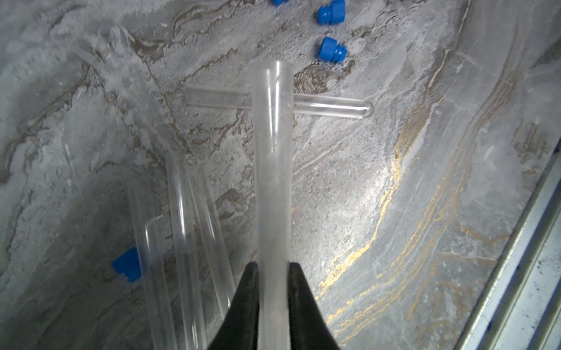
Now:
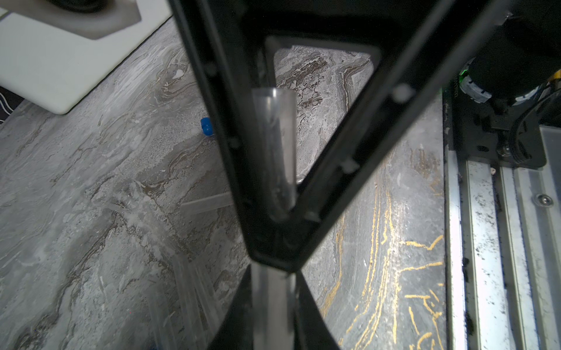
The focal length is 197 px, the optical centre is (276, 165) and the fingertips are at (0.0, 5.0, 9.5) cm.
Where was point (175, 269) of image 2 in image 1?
[168, 167]
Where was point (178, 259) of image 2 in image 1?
[173, 157]
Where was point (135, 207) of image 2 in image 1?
[118, 66]
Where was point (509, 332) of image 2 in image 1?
[528, 344]
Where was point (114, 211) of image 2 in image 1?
[86, 63]
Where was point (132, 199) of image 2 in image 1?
[113, 53]
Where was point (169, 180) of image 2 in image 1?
[171, 43]
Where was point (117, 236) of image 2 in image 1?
[89, 100]
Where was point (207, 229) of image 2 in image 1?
[219, 132]
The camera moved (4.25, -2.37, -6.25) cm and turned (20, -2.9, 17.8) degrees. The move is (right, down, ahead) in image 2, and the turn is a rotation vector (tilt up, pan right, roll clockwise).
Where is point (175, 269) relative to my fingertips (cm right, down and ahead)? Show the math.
Match in image 1: (168, 167)
Lens distortion: small
Corrected for the turn = (168, 167) rotated by (-20, 2.9, -17.8) degrees = (188, 272)
Parallax in x = 188 - 175 = 13 px
Pixels from centre = 188 - 276 = -88 px
Depth = (focal length * move right - pixels from centre * move ahead) / parallax = (197 * 4.25 - (-88) * (-6.25)) / 13 = (837.25 - 550) / 13 = 287.25 / 13 = 22.1 cm
Right of the camera: about -11.4 cm
Down from the camera: about 11.0 cm
From the fingertips = (right, down, depth) - fingertips = (-11.4, 11.0, 22.1) - (0.0, 5.0, 9.5) = (-11.4, 6.0, 12.6) cm
Between the fingers? no
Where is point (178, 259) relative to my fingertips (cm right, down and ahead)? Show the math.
Match in image 1: (173, 157)
Lens distortion: small
Corrected for the turn = (173, 157) rotated by (-20, 2.9, -17.8) degrees = (192, 259)
Parallax in x = 192 - 178 = 14 px
Pixels from centre = 192 - 276 = -84 px
Depth = (focal length * move right - pixels from centre * move ahead) / parallax = (197 * 4.25 - (-84) * (-6.25)) / 14 = (837.25 - 525) / 14 = 312.25 / 14 = 22.3 cm
Right of the camera: about -11.2 cm
Down from the camera: about 10.1 cm
From the fingertips = (right, down, depth) - fingertips = (-11.2, 10.1, 22.3) - (0.0, 5.0, 9.5) = (-11.2, 5.1, 12.8) cm
Between the fingers? no
